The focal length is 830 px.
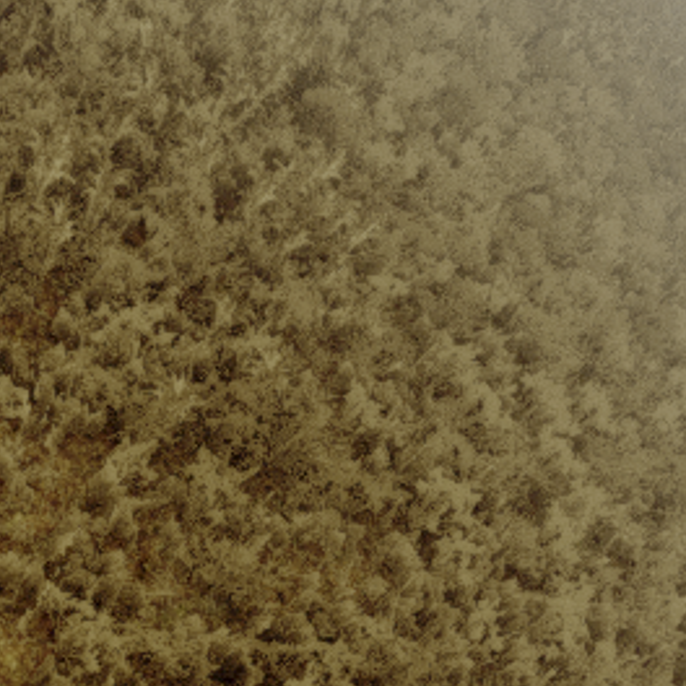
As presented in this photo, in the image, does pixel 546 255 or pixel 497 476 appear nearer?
pixel 497 476

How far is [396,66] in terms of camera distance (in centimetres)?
1072

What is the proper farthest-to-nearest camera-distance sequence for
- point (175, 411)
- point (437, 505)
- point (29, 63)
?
point (29, 63) > point (437, 505) > point (175, 411)

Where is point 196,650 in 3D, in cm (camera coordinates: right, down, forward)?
(-95, 200, 513)

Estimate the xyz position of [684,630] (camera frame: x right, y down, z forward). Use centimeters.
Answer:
(347, 293, 799)

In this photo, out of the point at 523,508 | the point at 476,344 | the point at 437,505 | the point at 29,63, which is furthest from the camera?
the point at 476,344

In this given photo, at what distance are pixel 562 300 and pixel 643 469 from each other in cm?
230

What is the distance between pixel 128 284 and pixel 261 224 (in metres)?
1.60

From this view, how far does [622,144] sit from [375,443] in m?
8.82

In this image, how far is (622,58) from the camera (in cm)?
1427

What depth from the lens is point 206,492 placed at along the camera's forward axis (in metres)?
5.54

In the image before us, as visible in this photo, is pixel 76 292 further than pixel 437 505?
No

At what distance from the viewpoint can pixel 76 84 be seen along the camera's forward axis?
764 centimetres

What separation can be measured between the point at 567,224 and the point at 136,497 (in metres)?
6.83

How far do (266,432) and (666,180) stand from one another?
376 inches

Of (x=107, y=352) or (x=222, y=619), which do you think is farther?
(x=107, y=352)

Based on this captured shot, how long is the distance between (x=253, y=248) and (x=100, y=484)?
235 cm

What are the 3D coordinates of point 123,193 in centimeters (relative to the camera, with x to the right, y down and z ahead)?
(-189, -122, 754)

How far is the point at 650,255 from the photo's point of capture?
36.9ft

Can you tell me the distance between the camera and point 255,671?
16.7 feet

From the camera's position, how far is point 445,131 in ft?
35.1

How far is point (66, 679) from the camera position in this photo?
4.53 meters

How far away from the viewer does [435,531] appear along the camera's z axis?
6.49 meters
